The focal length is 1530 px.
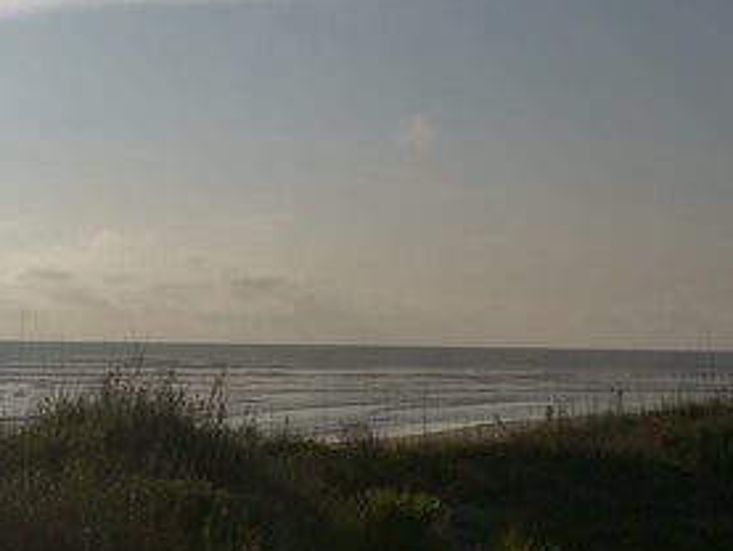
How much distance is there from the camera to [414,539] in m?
10.2

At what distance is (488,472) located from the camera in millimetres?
13789

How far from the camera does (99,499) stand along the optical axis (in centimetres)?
840

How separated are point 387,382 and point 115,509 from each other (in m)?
55.9

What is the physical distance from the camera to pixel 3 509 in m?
7.89

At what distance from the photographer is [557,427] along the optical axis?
18.0m

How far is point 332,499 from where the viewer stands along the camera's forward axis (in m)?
11.2

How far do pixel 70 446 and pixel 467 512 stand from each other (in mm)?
3355

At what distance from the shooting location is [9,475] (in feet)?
30.7

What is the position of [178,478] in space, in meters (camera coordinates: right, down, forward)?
(-1.29, 1.39, 10.42)

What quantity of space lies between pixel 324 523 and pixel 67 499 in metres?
2.30

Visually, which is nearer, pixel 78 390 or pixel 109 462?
pixel 109 462

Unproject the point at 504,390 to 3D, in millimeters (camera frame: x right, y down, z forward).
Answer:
(4963, 4180, 55692)

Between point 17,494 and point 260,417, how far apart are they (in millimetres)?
26065

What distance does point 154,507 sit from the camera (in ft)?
29.0

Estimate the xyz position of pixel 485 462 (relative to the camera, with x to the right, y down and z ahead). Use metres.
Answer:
(1.10, 1.73, 14.19)

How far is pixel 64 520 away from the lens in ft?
26.3

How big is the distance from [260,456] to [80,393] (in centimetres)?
193

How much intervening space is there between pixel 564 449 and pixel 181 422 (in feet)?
15.6

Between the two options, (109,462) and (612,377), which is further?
(612,377)

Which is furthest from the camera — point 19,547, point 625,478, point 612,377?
point 612,377

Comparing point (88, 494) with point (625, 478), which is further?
point (625, 478)

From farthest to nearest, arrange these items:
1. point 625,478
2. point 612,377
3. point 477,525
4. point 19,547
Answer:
point 612,377, point 625,478, point 477,525, point 19,547
